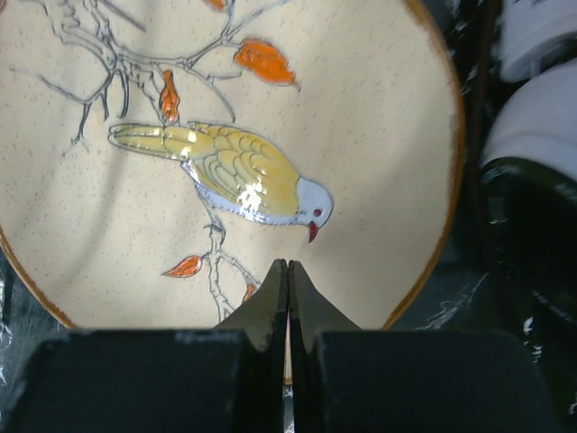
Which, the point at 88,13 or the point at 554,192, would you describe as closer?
the point at 554,192

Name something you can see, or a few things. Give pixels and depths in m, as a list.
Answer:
- branch [226, 105]: 0.149 m

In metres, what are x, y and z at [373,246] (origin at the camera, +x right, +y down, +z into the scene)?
(0.036, 0.011, 0.154)

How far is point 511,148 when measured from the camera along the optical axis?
0.352ft

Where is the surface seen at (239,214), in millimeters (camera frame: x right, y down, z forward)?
(-24, -3, 163)

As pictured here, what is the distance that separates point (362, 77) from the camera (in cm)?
13.5

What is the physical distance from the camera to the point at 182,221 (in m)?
0.166

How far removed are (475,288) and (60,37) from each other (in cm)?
21.6

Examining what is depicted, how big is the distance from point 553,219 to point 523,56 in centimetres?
5.3

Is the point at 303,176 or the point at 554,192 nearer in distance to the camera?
the point at 554,192

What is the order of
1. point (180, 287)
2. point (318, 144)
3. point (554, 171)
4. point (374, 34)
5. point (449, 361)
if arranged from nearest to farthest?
point (449, 361), point (554, 171), point (374, 34), point (318, 144), point (180, 287)

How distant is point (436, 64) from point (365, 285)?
93mm

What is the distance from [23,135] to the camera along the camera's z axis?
0.149 meters

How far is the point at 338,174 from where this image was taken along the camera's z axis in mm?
152

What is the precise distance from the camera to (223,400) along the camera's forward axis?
0.110 feet

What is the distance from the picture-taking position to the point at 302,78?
0.142 meters

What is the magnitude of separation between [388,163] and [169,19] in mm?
105

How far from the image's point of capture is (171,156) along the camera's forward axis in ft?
0.516
